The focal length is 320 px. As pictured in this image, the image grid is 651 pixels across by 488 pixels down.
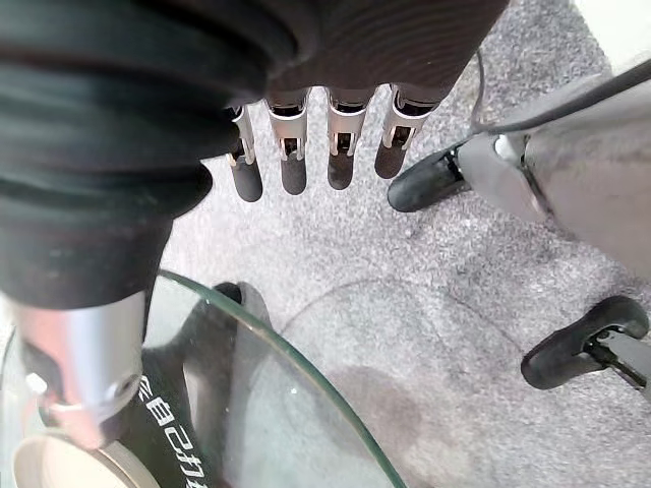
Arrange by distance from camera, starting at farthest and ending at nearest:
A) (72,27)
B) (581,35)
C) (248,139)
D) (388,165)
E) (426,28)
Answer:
(581,35) → (388,165) → (248,139) → (426,28) → (72,27)

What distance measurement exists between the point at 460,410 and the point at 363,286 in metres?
0.299

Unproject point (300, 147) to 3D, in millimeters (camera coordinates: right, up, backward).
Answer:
(-5, 52, -149)

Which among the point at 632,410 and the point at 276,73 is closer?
the point at 276,73

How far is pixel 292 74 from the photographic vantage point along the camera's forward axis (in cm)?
7.3

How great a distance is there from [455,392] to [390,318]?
184 mm

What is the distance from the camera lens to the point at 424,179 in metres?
0.506

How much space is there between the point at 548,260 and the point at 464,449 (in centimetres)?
39.9

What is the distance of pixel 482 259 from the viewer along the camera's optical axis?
544 mm

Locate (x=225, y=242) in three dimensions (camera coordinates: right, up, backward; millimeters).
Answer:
(-189, 38, -704)

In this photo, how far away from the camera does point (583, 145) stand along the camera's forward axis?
4.69 inches

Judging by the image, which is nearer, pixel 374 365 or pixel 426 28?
pixel 426 28

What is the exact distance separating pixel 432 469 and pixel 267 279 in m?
0.524

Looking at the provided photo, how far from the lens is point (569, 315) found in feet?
1.722

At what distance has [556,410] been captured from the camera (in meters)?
0.564

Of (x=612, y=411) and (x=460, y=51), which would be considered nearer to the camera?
(x=460, y=51)

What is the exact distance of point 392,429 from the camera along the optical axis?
678mm

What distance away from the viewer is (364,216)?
0.589m

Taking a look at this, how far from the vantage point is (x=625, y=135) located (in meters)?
0.096

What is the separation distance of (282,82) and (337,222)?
1.757 feet

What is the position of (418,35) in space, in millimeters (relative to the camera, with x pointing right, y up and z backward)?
(21, 45, -65)

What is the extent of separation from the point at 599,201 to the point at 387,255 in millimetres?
477

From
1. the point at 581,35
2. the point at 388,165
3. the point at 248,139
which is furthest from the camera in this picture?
the point at 581,35
